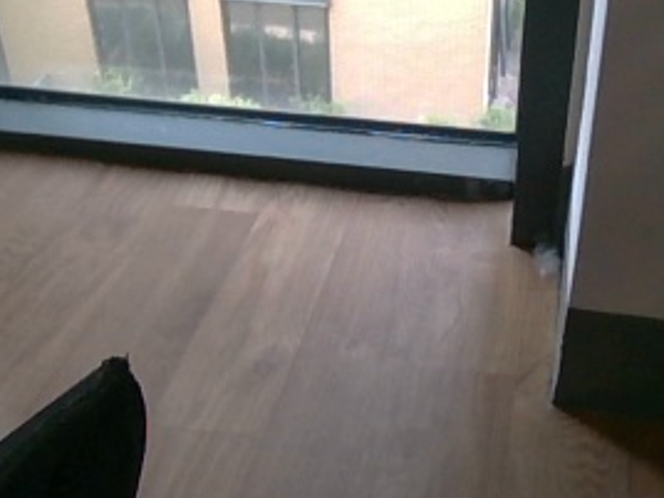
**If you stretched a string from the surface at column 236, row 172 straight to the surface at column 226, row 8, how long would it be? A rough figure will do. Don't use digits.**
nineteen centimetres

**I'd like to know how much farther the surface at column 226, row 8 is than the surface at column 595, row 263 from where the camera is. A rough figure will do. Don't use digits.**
forty-five centimetres

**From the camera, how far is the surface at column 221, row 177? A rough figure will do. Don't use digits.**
one hundred fourteen centimetres

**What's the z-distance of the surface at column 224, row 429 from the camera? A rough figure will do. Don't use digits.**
eighty-one centimetres

